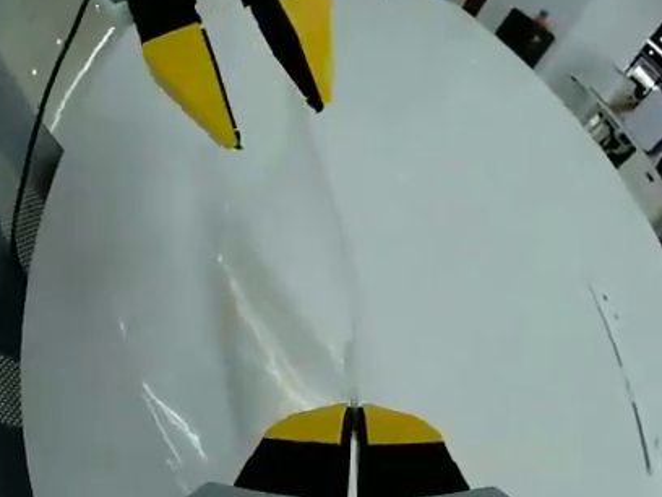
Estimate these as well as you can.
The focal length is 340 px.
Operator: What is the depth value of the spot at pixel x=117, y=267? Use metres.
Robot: 0.196 m
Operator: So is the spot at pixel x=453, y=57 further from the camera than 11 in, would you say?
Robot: Yes
